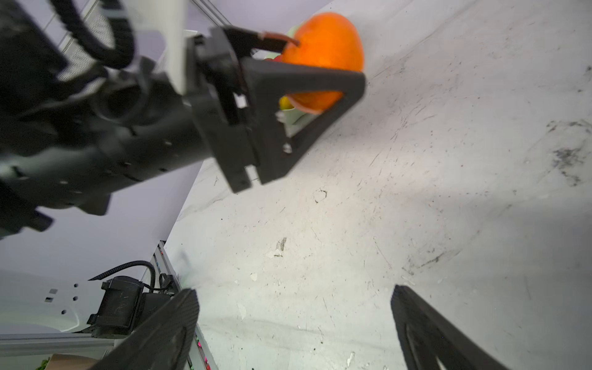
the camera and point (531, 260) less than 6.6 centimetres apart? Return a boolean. false
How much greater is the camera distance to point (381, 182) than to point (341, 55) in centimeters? 11.1
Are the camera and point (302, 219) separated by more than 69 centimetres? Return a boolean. false
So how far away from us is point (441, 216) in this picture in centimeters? 18.4
